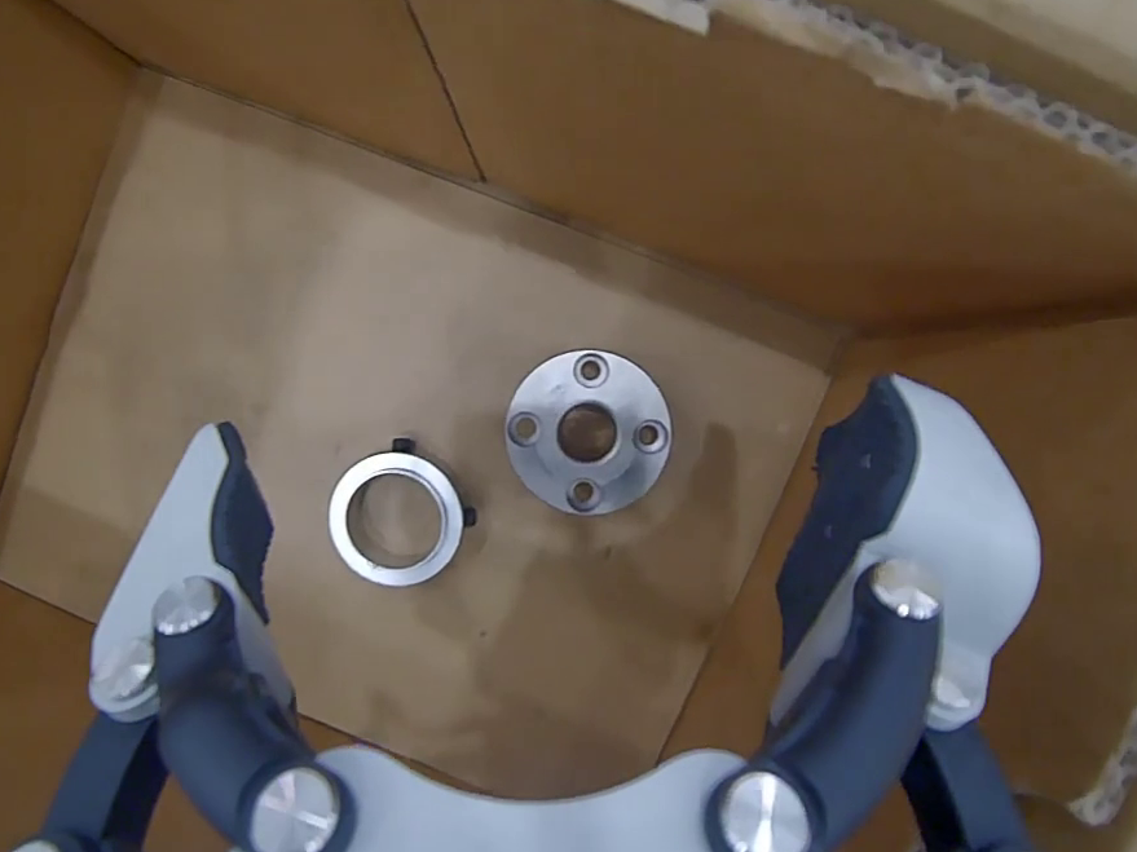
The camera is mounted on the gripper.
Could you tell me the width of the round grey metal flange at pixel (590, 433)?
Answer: Somewhere near 5.4 centimetres.
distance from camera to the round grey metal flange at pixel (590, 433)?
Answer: The round grey metal flange at pixel (590, 433) sits about 20.9 centimetres away.
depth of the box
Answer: About 23.0 centimetres from the camera.
